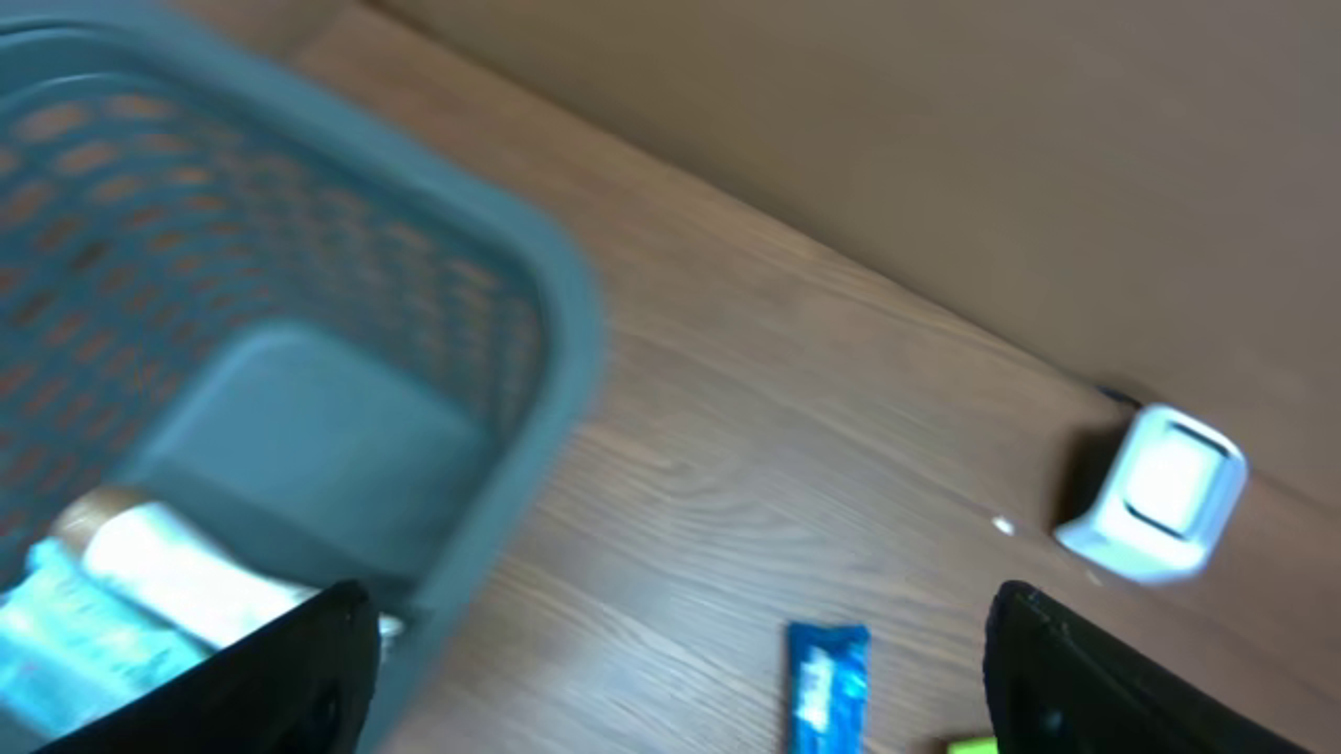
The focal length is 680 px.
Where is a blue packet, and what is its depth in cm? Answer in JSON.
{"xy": [826, 650], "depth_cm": 49.9}
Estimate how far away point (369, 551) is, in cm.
46.2
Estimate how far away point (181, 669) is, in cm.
40.0
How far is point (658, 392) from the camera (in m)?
0.568
